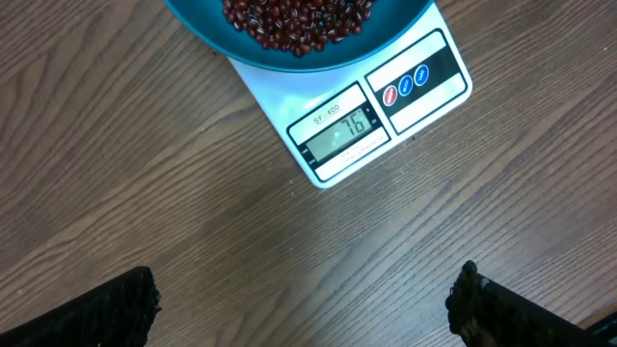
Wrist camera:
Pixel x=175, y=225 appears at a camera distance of 28.3 cm.
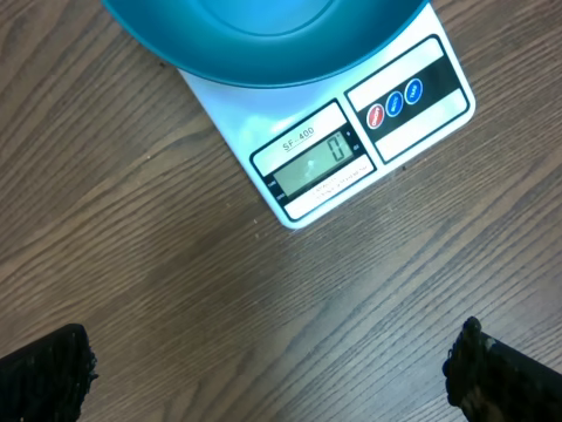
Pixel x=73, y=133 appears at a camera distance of 26.4 cm.
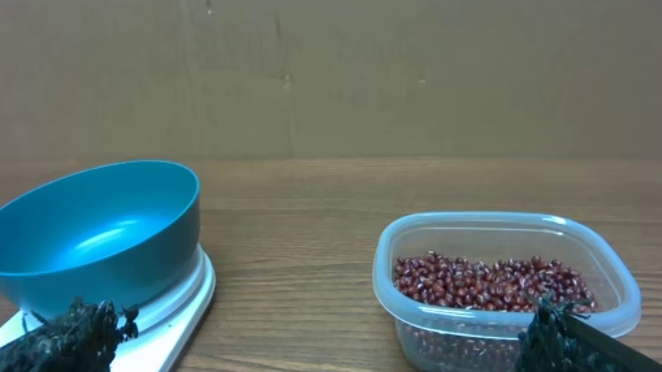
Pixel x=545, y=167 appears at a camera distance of 57.0 cm.
